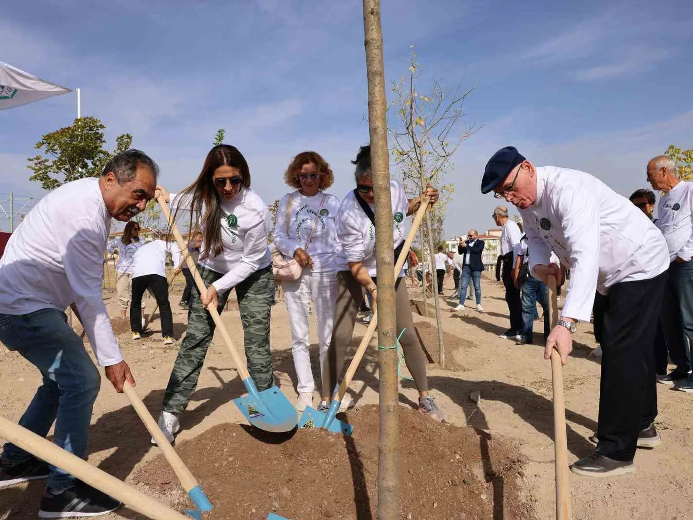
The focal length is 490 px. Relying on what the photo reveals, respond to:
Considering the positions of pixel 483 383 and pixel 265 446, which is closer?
pixel 265 446

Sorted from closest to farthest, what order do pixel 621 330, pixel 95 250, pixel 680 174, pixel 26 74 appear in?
1. pixel 95 250
2. pixel 621 330
3. pixel 26 74
4. pixel 680 174

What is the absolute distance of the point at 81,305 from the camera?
2.44 metres

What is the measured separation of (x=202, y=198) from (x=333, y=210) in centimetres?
127

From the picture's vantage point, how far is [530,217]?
311cm

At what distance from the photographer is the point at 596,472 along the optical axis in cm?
298

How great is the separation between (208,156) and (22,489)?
2342mm

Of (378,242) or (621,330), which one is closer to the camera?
(378,242)

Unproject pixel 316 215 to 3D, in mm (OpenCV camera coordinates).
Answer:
(-264, -388, 4295)

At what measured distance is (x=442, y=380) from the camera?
17.5 feet

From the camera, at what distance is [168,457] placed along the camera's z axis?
2.37 meters

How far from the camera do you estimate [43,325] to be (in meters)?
2.50

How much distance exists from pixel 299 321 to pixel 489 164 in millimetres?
2196

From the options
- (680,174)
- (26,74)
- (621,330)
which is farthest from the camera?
(680,174)

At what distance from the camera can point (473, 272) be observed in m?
11.0

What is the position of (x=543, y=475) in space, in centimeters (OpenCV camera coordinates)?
(119, 130, 299)

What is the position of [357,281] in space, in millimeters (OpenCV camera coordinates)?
(85, 168, 3929)

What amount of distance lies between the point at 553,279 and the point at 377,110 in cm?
214

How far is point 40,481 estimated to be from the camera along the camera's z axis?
2961 mm

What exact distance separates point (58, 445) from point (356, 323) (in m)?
7.19

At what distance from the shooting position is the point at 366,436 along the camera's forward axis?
323 cm

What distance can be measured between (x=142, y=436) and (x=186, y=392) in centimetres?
57

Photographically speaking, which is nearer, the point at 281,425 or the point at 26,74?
the point at 281,425
